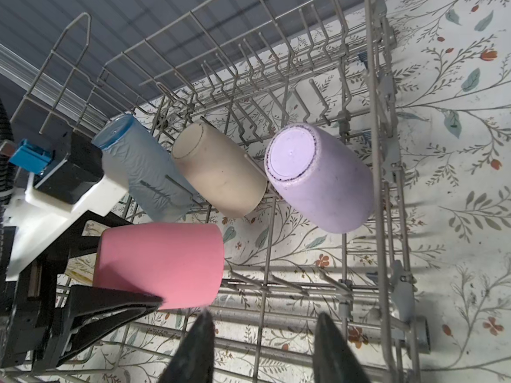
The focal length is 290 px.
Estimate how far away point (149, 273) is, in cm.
25.0
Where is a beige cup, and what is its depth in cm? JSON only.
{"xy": [218, 173], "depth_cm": 32.0}
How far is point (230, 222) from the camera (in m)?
0.43
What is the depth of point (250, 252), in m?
0.39
